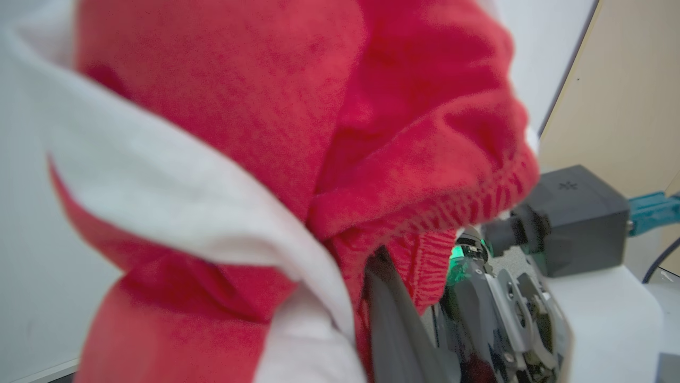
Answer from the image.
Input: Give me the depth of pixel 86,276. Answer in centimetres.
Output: ~45.4 cm
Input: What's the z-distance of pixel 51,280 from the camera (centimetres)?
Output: ~42.2 cm
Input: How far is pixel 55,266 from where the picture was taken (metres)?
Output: ~0.419 m
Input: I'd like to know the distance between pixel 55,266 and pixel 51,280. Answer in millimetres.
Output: ~28 mm
